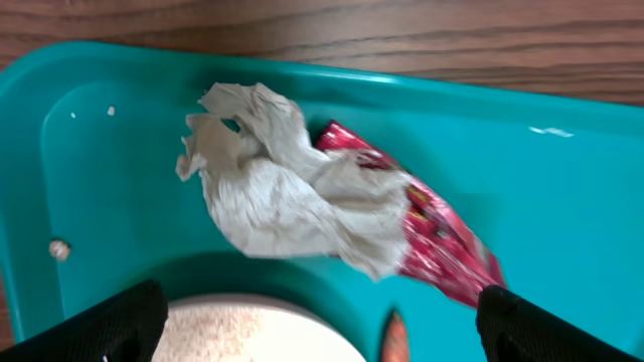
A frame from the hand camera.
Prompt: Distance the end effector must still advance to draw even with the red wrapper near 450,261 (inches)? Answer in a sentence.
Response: Depth-wise, along the approach, the red wrapper near 450,261 lies in front of the fingers by 2.3 inches.

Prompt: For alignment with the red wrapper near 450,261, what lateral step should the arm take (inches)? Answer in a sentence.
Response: Relative to the jaws, the side-to-side position of the red wrapper near 450,261 is 2.5 inches to the right.

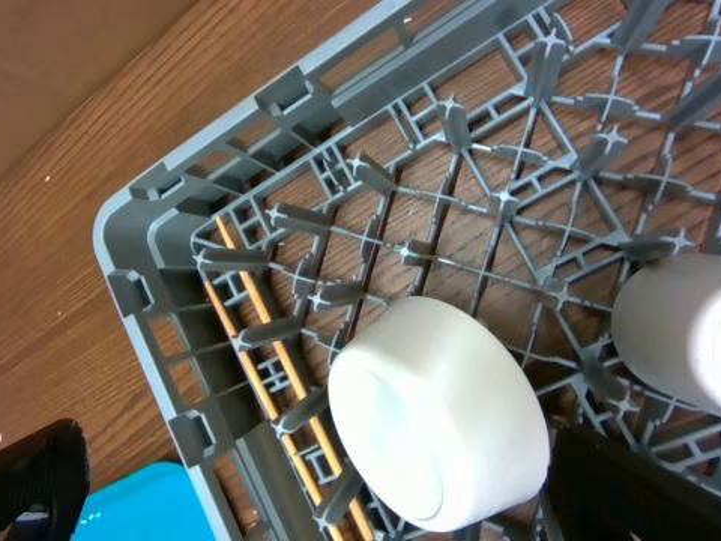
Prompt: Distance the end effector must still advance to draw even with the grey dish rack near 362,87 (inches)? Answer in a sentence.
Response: Depth-wise, along the approach, the grey dish rack near 362,87 lies in front of the fingers by 9.1 inches.

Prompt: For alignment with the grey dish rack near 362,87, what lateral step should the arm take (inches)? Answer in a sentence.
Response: Relative to the jaws, the side-to-side position of the grey dish rack near 362,87 is 1.0 inches to the right.

